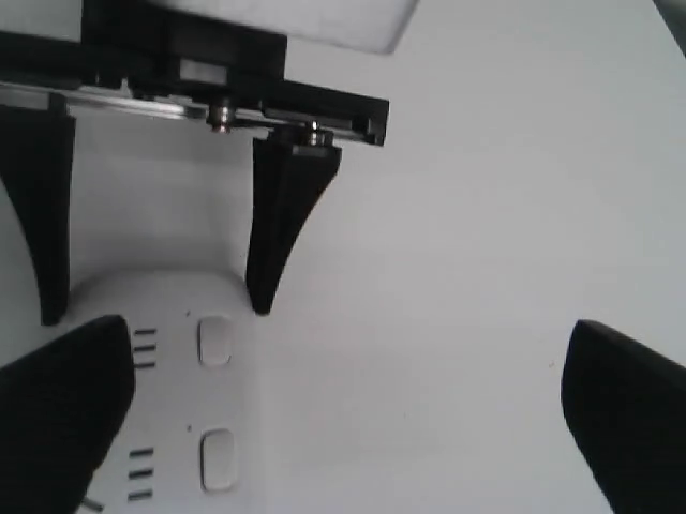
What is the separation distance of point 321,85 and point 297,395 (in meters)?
0.190

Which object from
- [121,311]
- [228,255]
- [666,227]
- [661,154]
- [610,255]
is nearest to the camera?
[121,311]

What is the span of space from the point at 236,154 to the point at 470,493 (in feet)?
0.653

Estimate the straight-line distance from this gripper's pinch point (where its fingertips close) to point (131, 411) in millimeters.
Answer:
105

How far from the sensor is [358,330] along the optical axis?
0.255 meters

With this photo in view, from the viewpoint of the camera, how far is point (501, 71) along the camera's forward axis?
38.1cm

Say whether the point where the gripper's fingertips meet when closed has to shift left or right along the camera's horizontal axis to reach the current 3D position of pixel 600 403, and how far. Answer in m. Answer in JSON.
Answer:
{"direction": "right", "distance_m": 0.050}

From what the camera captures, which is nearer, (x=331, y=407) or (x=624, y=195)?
(x=331, y=407)

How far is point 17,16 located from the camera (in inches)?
11.72

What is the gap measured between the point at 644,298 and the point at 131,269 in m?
0.280

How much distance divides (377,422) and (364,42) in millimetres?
166

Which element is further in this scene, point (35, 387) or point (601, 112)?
point (601, 112)

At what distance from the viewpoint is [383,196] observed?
29.8cm

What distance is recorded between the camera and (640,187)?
35.6 centimetres

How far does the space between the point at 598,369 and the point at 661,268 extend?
0.854 feet

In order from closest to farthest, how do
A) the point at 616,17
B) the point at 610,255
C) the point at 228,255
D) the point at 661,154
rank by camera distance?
the point at 228,255
the point at 610,255
the point at 661,154
the point at 616,17

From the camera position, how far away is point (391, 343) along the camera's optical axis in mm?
256

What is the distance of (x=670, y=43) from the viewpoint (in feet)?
1.503

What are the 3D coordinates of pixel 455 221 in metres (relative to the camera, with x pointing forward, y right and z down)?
(0.303, 0.065, -0.008)

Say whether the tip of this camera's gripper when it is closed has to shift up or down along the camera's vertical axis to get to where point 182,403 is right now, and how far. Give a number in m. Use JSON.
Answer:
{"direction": "down", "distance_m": 0.027}

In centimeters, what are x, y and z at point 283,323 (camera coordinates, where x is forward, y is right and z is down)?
(24.6, -2.7, 4.1)

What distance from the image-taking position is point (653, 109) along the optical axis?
1.324ft

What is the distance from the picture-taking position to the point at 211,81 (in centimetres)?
16.1

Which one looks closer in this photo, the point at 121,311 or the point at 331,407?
the point at 121,311

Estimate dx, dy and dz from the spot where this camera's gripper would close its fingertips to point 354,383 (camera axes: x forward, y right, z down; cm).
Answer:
(12.1, 0.4, 3.4)

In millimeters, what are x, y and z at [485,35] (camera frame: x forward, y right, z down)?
(397, 106, -149)

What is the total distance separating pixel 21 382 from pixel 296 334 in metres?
0.165
